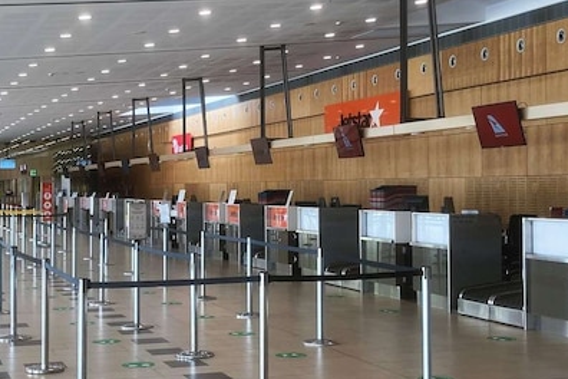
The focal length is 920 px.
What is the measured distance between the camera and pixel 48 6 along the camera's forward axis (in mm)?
14173

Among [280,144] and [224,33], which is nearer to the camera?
[224,33]

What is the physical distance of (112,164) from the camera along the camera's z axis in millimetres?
45478

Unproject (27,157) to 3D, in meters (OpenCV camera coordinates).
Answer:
(-20.80, -2.62, 74.25)

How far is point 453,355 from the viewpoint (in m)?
9.59

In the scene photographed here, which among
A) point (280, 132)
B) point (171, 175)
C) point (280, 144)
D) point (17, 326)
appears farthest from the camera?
point (171, 175)

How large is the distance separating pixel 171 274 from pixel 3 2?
739 cm

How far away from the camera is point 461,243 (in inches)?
527

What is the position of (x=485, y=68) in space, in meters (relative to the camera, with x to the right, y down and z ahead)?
(3.79, -2.28, 17.68)

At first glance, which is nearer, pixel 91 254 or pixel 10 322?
pixel 10 322

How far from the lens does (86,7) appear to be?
1443 cm

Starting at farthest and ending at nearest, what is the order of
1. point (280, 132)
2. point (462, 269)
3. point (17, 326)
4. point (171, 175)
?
point (171, 175)
point (280, 132)
point (462, 269)
point (17, 326)

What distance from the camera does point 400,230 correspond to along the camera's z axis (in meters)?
14.7

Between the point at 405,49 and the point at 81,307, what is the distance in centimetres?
958

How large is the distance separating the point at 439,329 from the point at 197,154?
53.4 feet

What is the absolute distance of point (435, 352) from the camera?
9727 mm

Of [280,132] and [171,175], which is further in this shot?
[171,175]

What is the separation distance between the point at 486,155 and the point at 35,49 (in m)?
9.26

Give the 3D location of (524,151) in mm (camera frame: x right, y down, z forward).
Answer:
(4220, -665, 16516)

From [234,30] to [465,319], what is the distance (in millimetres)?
7493

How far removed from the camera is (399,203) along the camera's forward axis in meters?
17.2

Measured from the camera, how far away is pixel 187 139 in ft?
104

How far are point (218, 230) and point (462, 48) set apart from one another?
28.8ft
